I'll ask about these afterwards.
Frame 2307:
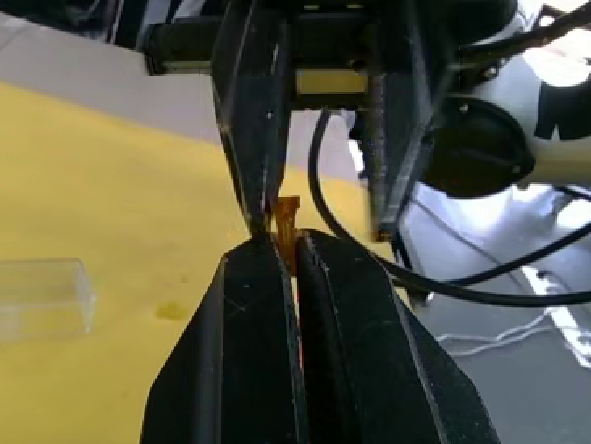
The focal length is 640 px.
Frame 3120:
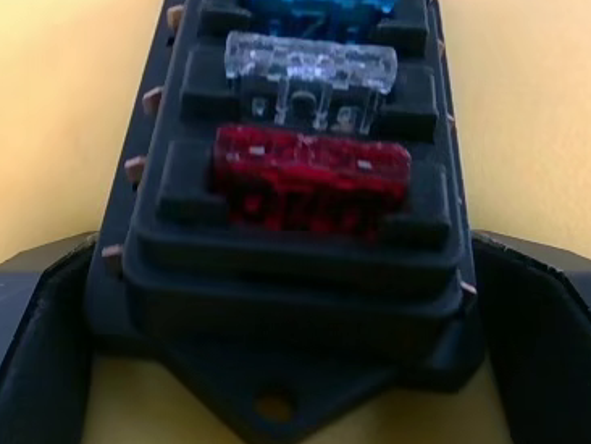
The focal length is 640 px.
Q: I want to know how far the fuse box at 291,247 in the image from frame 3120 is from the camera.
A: 7.6 centimetres
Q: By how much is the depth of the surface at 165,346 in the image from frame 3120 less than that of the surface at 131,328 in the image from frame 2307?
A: 25.5 centimetres
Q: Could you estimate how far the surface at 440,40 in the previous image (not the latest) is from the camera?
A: 13.7 centimetres
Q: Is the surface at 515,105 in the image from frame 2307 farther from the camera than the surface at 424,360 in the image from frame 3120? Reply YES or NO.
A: YES
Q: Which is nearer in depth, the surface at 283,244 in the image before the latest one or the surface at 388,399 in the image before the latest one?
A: the surface at 388,399 in the image before the latest one
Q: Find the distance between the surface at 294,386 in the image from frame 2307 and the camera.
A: 6.5 centimetres
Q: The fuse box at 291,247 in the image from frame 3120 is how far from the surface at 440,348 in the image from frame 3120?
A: 2.5 centimetres
